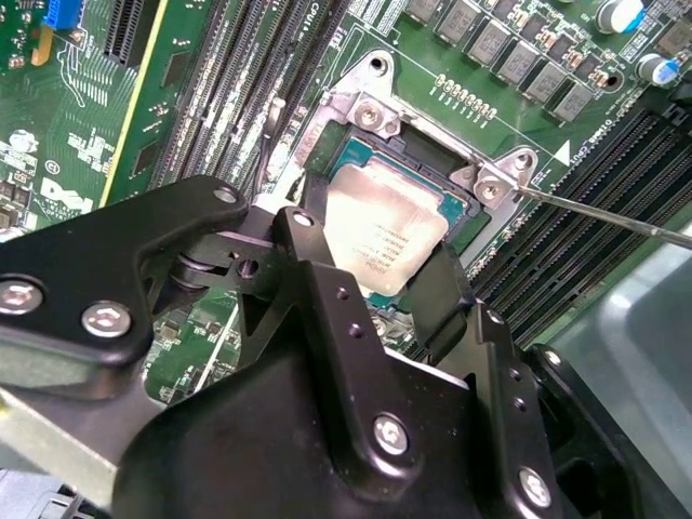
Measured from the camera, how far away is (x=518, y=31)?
11.9 cm

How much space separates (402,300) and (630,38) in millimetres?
109

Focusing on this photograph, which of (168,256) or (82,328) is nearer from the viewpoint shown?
(82,328)

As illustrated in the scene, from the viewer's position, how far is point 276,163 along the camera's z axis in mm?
144

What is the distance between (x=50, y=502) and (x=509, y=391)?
0.24 meters

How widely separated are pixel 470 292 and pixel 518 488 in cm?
6.5

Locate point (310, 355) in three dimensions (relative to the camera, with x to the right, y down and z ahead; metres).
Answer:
(-0.006, 0.017, 0.075)

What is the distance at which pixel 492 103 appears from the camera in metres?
0.13

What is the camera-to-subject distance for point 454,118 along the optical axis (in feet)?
0.44

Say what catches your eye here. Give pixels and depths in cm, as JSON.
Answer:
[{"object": "thin retention lever", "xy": [604, 215], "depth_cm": 10.5}, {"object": "motherboard socket", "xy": [476, 207], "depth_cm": 14.5}, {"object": "cpu", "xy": [384, 222], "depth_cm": 14.5}]

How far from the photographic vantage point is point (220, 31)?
0.405ft

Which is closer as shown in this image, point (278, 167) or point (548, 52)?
point (548, 52)

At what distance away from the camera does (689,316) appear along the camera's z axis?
0.449ft

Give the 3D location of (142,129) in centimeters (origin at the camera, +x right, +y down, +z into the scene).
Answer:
(-5.6, -3.5, 11.8)

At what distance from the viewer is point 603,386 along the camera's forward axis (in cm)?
14.9

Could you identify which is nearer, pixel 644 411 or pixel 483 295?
pixel 644 411

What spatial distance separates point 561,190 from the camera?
144 mm

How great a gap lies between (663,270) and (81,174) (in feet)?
0.70
